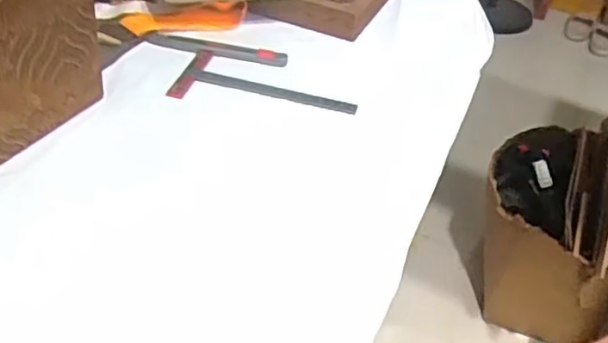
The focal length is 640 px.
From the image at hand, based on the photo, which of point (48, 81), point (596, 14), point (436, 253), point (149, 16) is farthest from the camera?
point (596, 14)

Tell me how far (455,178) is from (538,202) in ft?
0.971

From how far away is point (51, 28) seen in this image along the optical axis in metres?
0.485

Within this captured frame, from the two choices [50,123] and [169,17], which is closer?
[50,123]

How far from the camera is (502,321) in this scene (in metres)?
1.319

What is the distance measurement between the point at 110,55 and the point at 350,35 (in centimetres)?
26.1

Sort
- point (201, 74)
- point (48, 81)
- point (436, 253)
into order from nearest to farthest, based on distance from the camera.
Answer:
point (48, 81) < point (201, 74) < point (436, 253)

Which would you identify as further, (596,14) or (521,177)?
(596,14)

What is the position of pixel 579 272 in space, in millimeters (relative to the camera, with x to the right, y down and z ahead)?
(507, 186, 1175)

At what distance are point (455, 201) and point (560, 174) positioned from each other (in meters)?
0.285

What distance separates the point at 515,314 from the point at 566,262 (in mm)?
162

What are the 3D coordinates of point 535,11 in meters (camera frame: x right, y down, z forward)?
(0.977, -0.675, 2.696)

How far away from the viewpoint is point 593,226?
1.162 metres

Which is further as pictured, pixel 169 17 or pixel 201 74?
pixel 169 17

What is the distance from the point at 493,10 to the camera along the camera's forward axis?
8.565 feet

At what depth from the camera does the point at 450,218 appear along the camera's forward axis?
1.600m

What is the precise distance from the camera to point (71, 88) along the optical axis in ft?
1.725

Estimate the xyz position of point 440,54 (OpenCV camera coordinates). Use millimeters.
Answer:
(171, -146, 800)

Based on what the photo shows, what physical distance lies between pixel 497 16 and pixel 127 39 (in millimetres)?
2239

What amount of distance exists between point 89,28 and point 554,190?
1.118m

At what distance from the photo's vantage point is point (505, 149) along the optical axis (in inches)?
56.14

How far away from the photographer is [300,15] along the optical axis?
2.346 ft

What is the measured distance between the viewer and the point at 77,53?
0.521m
